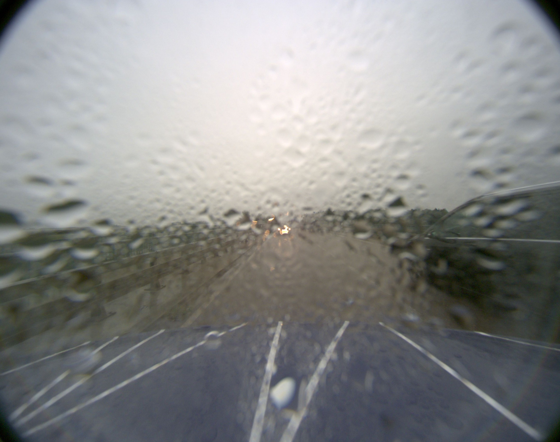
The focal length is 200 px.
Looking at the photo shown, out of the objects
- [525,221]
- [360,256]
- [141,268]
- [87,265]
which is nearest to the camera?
[525,221]

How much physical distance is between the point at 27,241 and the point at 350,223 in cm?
2346

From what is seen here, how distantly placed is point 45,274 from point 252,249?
26.6ft

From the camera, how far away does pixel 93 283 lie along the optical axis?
2.95m

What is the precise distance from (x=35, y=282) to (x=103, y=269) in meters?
1.63

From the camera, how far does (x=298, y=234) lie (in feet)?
70.1

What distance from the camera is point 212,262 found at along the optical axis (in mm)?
7815

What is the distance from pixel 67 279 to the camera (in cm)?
496

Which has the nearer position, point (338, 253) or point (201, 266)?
point (201, 266)

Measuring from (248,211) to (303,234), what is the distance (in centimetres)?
4064

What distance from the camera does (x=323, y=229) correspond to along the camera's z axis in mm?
32589

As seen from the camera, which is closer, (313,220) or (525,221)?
(525,221)

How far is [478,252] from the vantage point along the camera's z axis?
302cm

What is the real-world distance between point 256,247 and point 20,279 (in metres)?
9.59

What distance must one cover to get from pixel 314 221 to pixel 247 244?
52.0 feet

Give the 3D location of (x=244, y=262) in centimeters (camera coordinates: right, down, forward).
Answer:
(-151, 163, 810)

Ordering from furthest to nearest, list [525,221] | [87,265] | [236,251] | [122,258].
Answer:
1. [236,251]
2. [122,258]
3. [87,265]
4. [525,221]

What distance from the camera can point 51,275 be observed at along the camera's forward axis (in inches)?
182

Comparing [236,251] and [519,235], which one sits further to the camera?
[236,251]

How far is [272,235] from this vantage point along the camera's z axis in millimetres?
24981

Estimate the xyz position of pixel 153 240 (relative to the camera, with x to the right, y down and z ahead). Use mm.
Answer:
(-5362, 739, 8292)

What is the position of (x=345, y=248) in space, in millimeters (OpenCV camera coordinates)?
(3492, 1386, 10697)

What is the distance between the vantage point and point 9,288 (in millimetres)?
3893
